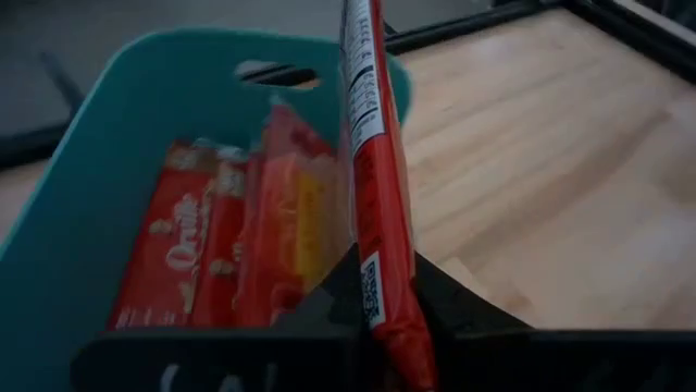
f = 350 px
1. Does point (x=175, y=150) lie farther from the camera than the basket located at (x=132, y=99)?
Yes
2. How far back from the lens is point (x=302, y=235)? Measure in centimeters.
18.2 centimeters
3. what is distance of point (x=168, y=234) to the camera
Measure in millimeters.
232 millimeters
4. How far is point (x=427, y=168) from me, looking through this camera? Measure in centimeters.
32.4 centimeters
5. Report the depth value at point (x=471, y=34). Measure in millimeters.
513 millimeters
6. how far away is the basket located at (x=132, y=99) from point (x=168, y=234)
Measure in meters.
0.088 meters
